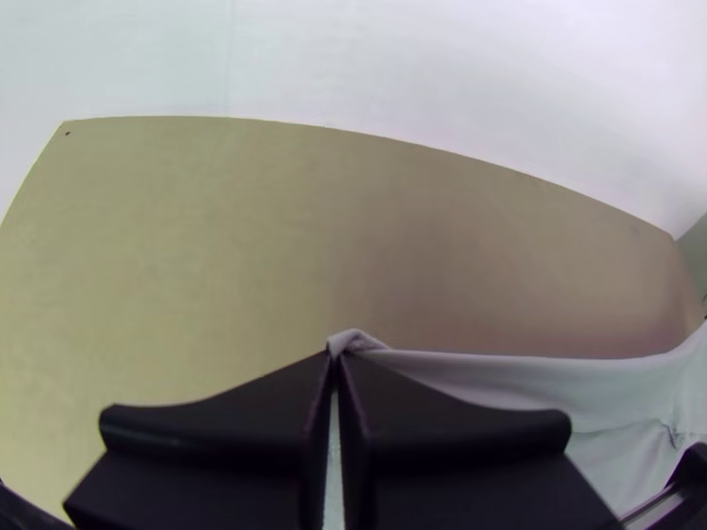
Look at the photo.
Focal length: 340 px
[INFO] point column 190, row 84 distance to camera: 11 inches.
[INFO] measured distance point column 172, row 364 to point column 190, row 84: 11 inches.
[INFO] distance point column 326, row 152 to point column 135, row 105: 9 inches.
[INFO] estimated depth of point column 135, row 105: 11 inches.
